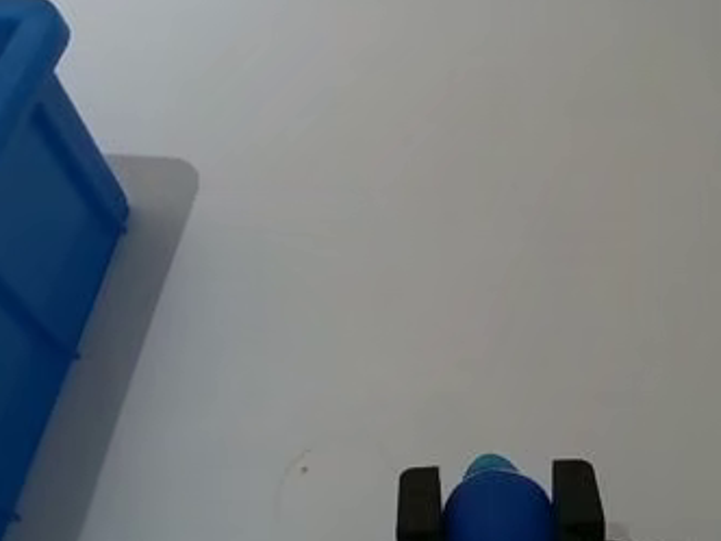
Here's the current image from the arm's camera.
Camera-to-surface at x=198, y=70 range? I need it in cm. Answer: 33.0 centimetres
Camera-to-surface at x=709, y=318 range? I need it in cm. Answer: 22.4 centimetres
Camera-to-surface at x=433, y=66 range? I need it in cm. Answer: 30.8 centimetres
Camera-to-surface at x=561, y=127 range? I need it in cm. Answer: 27.8 centimetres
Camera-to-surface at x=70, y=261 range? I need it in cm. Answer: 25.7 centimetres
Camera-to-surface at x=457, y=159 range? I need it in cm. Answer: 27.8 centimetres
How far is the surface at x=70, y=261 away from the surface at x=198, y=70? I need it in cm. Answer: 10.6 centimetres
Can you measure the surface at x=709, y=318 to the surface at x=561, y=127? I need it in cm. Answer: 8.6 centimetres
